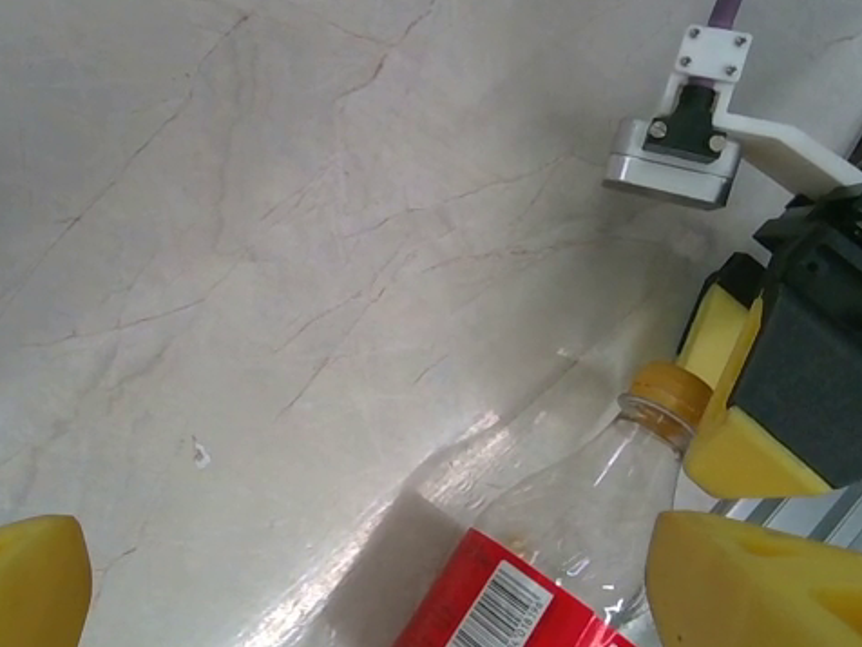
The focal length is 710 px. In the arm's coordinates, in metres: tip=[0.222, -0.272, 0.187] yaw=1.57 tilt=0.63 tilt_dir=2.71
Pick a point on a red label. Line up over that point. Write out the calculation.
Red label: at (498, 642)
Going straight down, the gripper lands at: (227, 434)
Offset right in the picture ≈ 0.074 m
Offset up in the picture ≈ -0.059 m
Picture right, in the arm's axes = (cos(yaw), sin(yaw)) = (cos(1.57), sin(1.57)) = (0.001, 1.000)
Picture up, in the arm's axes = (-sin(yaw), cos(yaw)) = (-1.000, 0.001)
Move = offset right · picture right + offset up · picture up = 0.074 · (0.001, 1.000) + (-0.059) · (-1.000, 0.001) = (0.059, 0.074) m
Target = tip + move = (0.222, -0.272) + (0.059, 0.074) = (0.281, -0.198) m
Length of the move = √(0.059² + 0.074²) = 0.095 m
Already lined up (within 0.02 m)? 0.095 ≥ 0.02, so no
